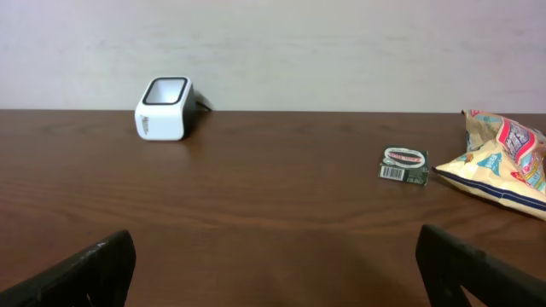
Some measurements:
How far ahead along the tool axis is the small dark green packet from the TCP? Round it.
Answer: 28 centimetres
Estimate the left/right move needed to align the gripper with the colourful snack bag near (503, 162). Round it.
Answer: 30 centimetres right
Could you tell me how far to the left or right the small dark green packet is from the fingers? Round it.
Answer: 19 centimetres right
